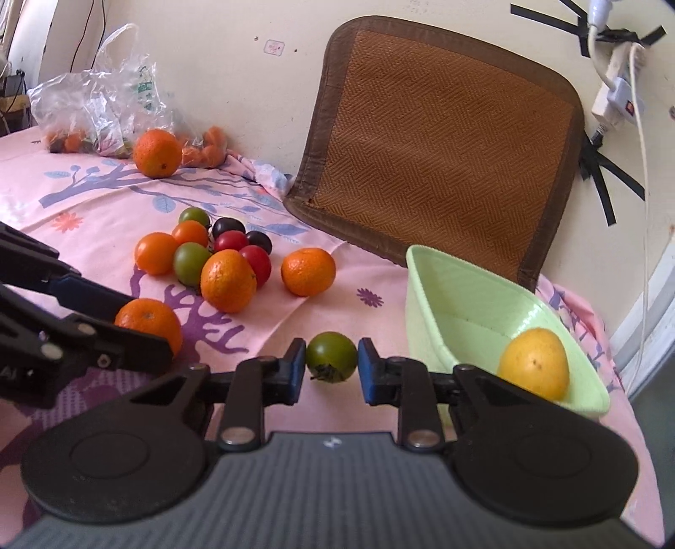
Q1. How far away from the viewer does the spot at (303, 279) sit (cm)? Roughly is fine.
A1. 22 centimetres

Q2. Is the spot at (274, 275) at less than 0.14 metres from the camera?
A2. No

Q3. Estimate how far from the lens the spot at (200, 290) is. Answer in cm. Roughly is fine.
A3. 21 centimetres

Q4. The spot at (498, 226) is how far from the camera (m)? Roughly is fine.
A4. 0.39 metres

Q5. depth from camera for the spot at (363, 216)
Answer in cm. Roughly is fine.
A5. 44 centimetres

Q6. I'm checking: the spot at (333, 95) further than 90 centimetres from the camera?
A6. No

